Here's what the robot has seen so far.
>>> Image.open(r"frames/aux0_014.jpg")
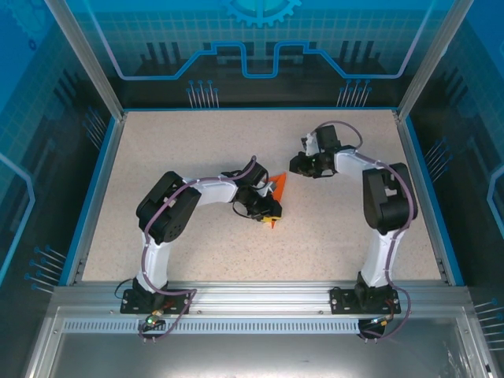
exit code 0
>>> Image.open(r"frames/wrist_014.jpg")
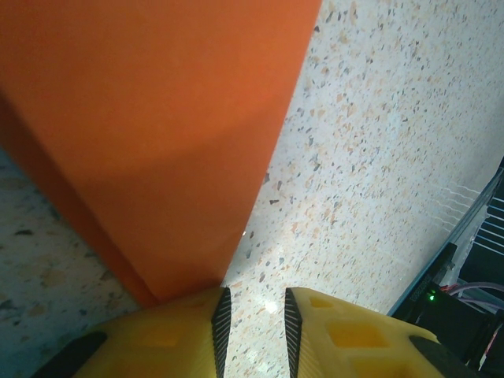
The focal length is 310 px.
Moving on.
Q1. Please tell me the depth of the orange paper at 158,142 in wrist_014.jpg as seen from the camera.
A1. approx. 5.9 cm

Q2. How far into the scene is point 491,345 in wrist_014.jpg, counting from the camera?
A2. approx. 30.3 cm

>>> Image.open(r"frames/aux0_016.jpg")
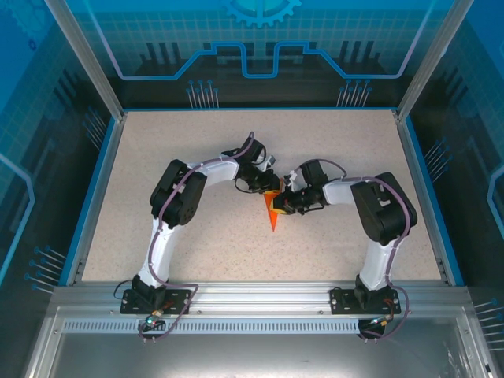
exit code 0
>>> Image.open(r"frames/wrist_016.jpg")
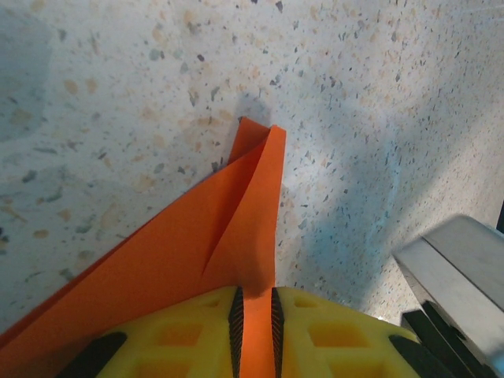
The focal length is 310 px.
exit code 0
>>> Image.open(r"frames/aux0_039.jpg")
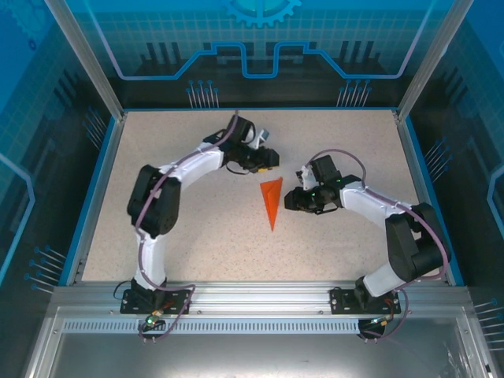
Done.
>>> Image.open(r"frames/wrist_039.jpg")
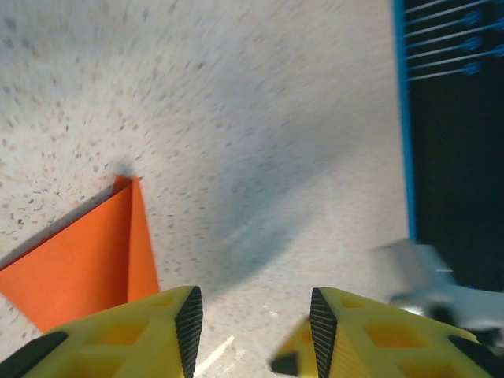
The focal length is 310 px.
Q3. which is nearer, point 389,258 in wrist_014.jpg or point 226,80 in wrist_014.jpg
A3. point 226,80 in wrist_014.jpg

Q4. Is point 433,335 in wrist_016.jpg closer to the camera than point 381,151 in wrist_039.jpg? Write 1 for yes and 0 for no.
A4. 1

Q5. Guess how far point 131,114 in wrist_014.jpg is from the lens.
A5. approx. 5.3 cm

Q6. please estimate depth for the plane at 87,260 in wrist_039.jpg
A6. approx. 17.0 cm

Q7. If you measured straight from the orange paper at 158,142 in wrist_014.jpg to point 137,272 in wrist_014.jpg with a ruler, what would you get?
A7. approx. 3.0 cm

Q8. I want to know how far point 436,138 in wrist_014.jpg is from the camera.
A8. approx. 18.4 cm

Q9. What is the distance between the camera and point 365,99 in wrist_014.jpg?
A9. approx. 10.7 cm

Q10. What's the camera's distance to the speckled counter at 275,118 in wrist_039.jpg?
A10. approx. 28.1 cm

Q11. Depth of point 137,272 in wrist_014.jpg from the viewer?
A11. approx. 6.8 cm

